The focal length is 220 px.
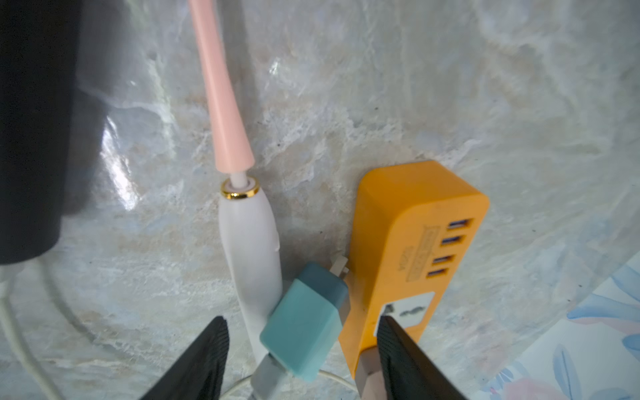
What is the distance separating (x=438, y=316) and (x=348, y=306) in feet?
0.534

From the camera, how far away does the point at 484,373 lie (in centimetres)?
41.9

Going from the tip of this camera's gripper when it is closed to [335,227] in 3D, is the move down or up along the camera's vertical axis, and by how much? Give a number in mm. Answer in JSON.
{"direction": "up", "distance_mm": 36}

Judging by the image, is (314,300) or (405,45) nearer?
(405,45)

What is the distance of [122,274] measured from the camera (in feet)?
0.356

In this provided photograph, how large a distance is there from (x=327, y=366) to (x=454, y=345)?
0.182 m

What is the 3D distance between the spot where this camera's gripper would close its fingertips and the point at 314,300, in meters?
0.015

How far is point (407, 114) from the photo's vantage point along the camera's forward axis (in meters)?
0.100

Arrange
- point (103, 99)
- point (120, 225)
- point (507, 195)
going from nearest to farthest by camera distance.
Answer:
point (103, 99)
point (120, 225)
point (507, 195)

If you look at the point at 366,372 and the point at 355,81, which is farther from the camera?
the point at 366,372

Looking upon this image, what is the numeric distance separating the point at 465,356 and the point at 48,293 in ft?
1.494

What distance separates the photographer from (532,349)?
413 mm

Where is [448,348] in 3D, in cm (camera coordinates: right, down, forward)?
(18.5, 17.8, 28.9)

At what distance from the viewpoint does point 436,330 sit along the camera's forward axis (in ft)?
0.807

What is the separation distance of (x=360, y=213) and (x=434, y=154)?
0.048 meters

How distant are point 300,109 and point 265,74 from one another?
0.67 inches

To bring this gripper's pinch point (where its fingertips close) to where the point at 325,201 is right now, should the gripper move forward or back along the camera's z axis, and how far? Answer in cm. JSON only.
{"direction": "forward", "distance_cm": 1.9}

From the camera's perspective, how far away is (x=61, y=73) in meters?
0.060

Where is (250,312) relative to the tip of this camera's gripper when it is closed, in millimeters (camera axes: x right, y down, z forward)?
(-28, 0, 13)

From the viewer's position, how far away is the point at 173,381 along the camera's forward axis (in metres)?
0.063

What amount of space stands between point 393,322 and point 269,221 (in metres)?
0.061

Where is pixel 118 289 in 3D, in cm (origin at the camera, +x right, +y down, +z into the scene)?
(-9.4, 4.2, 11.2)

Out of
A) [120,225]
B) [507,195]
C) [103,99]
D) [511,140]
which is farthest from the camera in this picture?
[507,195]

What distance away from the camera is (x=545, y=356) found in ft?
1.301

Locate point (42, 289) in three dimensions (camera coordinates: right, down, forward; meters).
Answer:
(-0.121, 0.038, 0.103)

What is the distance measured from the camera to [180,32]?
67mm
